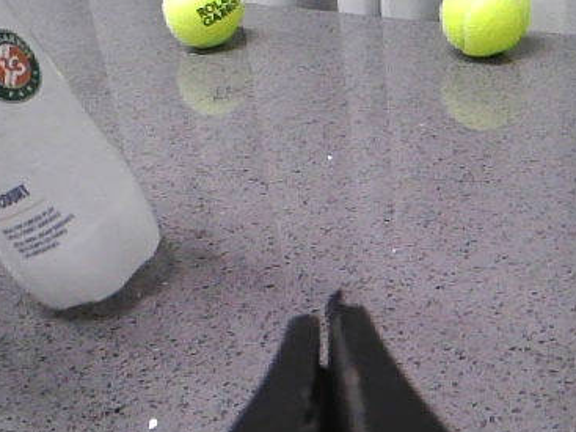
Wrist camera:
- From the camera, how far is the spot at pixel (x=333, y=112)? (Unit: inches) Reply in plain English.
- The z-distance from the camera to the spot at pixel (x=333, y=112) is 22 in.
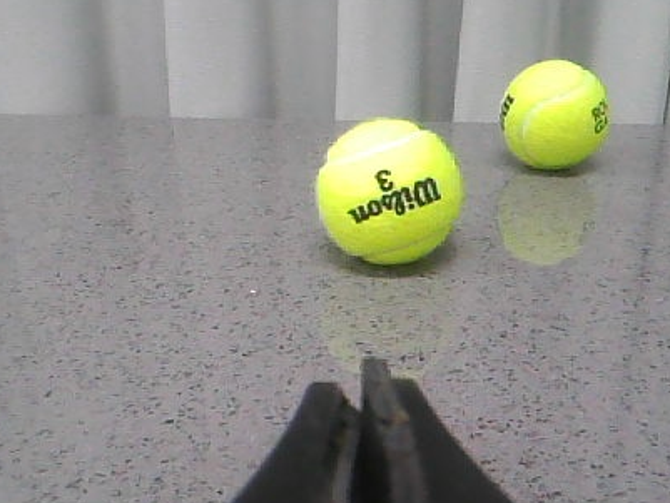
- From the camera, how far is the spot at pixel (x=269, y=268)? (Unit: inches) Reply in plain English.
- The z-distance from the camera to the spot at pixel (x=269, y=268) is 15 in.
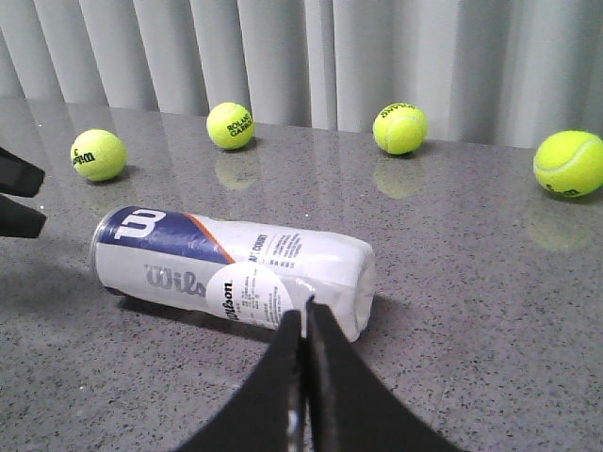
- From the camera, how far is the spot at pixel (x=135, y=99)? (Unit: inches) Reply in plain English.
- The z-distance from the camera to the spot at pixel (x=135, y=99) is 37 in.
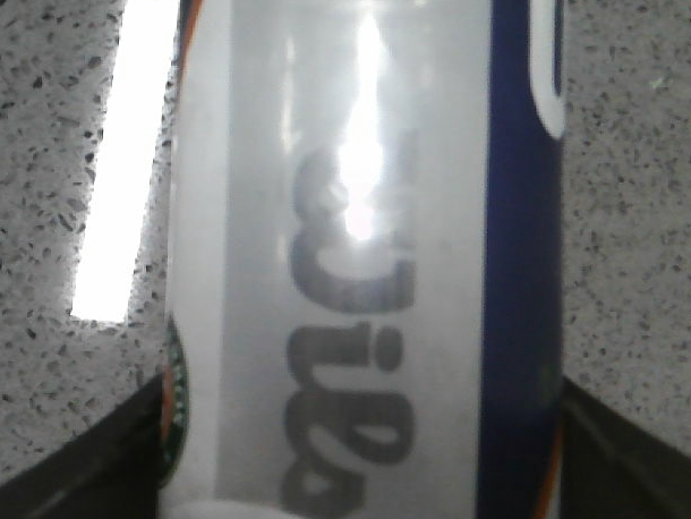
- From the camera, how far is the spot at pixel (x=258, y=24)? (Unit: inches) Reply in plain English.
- The z-distance from the camera to the spot at pixel (x=258, y=24) is 3 in.
